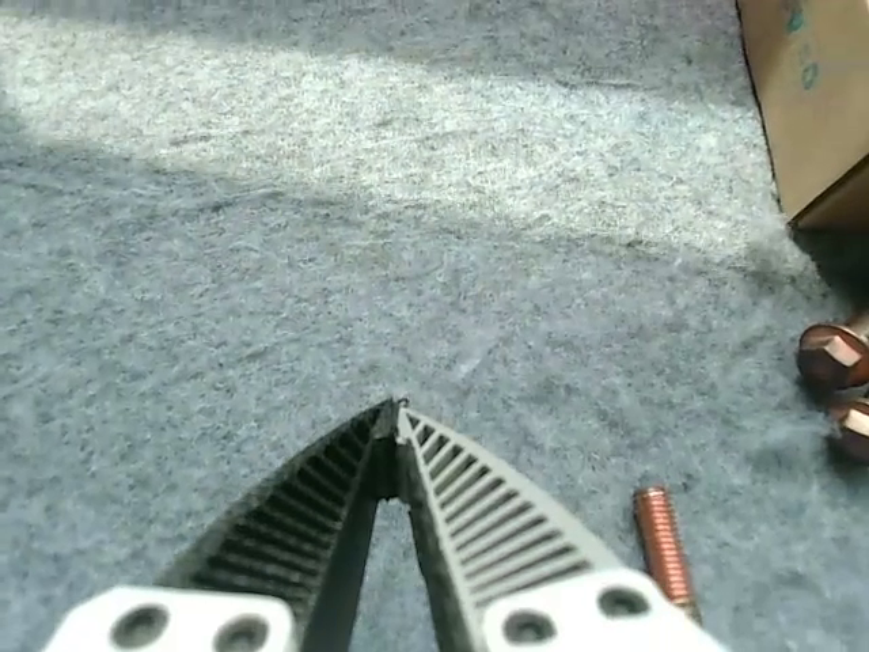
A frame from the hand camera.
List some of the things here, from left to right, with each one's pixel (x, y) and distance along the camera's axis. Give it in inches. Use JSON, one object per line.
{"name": "copper threaded bolt", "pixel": [666, 561], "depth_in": 6.0}
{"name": "cardboard box", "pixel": [808, 60], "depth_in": 7.3}
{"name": "copper threaded bolt", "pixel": [831, 357], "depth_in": 6.6}
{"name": "copper threaded bolt", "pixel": [852, 438], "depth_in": 6.4}

